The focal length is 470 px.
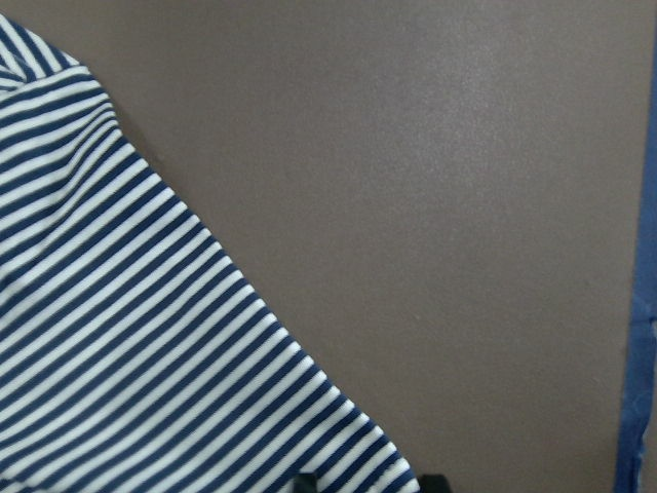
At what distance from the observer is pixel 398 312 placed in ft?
0.530

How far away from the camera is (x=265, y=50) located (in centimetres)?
17.8

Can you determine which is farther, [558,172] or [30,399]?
[558,172]

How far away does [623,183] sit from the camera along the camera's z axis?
170mm

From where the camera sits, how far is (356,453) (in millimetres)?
152

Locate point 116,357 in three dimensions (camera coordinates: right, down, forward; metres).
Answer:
(-0.068, 0.036, 0.151)

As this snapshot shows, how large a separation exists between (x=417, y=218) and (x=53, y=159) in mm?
126

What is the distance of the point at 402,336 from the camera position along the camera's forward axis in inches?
6.31

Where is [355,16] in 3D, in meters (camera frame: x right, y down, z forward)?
(0.010, -0.087, 0.180)

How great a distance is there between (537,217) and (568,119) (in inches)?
1.54

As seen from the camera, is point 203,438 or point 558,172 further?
point 558,172

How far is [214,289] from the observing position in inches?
6.29

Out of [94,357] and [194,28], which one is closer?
[94,357]

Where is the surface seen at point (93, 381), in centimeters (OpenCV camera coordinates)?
(-7.4, 4.3, 14.9)

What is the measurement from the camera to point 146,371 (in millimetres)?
151

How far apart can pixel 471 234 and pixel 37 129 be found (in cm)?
15.3

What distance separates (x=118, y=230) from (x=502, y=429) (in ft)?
0.469

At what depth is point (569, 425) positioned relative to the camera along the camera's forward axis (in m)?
0.156

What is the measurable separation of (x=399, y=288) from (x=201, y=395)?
74mm

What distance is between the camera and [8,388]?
0.478 ft
